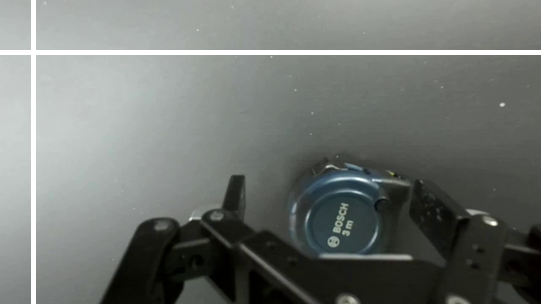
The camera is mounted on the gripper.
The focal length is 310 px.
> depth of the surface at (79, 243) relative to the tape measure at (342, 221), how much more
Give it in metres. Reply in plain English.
The surface at (79, 243) is 0.056 meters farther back.
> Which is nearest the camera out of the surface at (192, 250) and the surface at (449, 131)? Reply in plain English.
The surface at (192, 250), by the look of it.
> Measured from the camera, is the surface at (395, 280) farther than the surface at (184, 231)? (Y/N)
N
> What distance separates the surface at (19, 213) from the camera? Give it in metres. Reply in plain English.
Looks like 0.224 meters.
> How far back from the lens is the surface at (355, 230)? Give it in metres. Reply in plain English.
I'd say 0.170 meters.
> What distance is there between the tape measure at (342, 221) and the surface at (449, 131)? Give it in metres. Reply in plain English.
They're about 0.086 meters apart.
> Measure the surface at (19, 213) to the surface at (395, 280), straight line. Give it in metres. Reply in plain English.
About 0.257 meters apart.
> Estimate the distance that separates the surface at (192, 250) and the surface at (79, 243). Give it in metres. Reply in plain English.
Approximately 0.161 meters.
